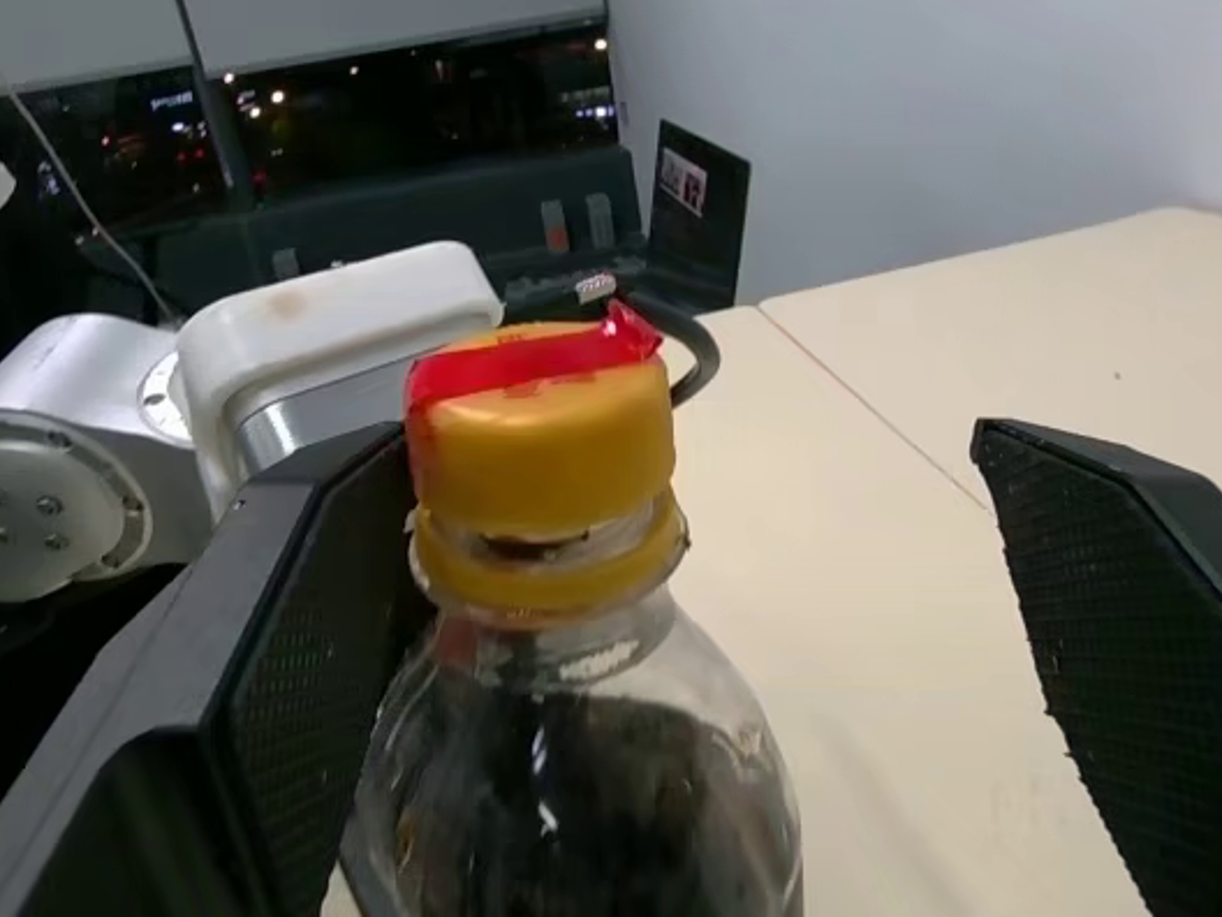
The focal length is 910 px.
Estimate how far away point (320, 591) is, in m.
0.070
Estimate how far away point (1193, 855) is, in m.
0.067
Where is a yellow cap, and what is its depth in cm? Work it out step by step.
Position in the image: (542, 459)
Edges: (416, 485), (673, 433)
Size in pixels = √((673 - 416)² + (485 - 433)²) = 262 px
Real size ≈ 2.6 cm
Depth = focal length × real size / size in pixels = 910 × 2.6 / 262 = 9.0 cm
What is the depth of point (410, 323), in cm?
13.6
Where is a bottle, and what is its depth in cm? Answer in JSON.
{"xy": [575, 756], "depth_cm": 9.6}
